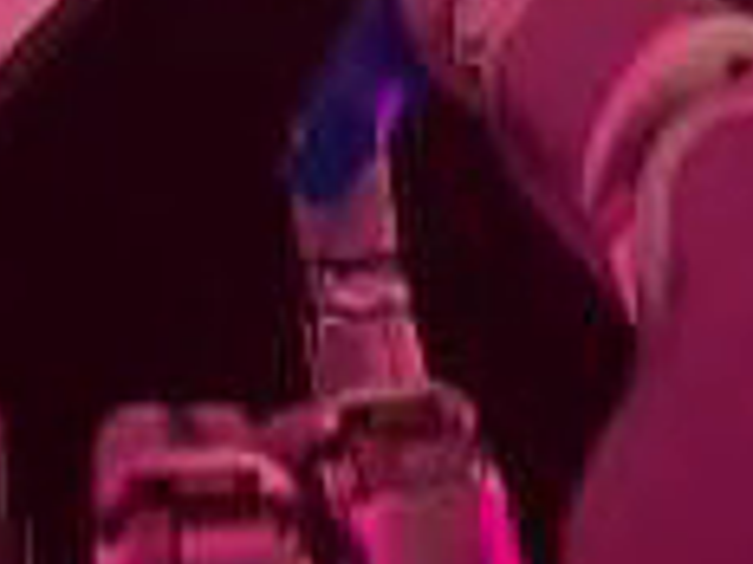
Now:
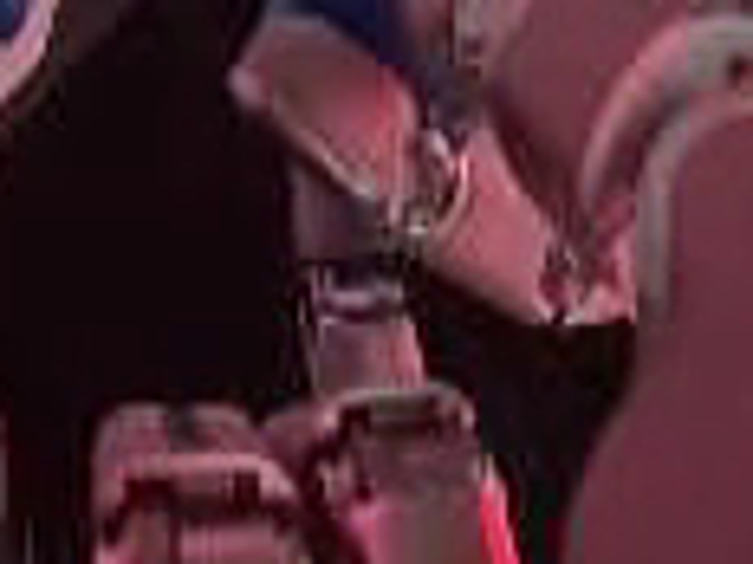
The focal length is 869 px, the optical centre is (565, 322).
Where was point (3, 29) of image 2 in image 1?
out of view
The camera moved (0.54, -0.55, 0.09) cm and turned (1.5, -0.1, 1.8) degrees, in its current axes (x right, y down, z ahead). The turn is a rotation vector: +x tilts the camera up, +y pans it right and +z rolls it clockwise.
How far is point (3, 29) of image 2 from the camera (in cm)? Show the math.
Match in image 1: out of view, so can't triangulate
Estimated depth ≈ 20.6 cm
